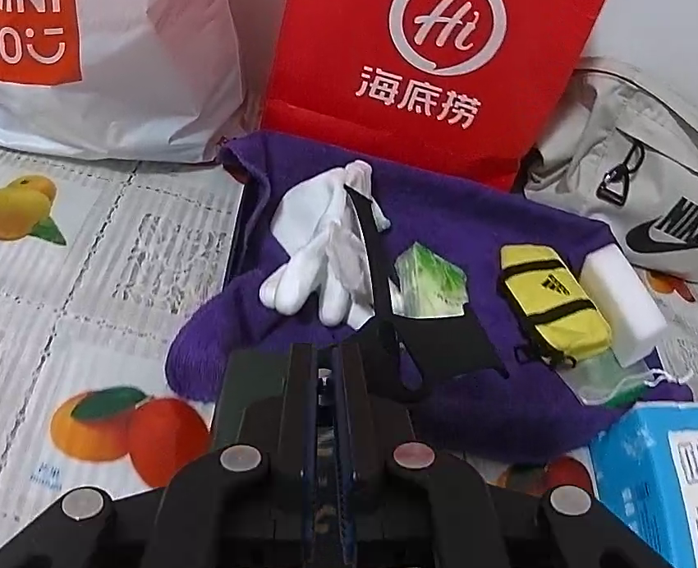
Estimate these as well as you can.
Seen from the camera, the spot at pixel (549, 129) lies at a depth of 428 millimetres.
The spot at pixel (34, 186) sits 305 millimetres from the camera.
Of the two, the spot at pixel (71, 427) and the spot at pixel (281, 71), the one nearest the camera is the spot at pixel (71, 427).
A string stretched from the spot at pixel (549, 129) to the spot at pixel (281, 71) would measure 251 millimetres.
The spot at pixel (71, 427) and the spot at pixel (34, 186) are 184 millimetres apart.
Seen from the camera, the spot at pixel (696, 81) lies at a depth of 480 millimetres.
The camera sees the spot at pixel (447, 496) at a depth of 71 millimetres.
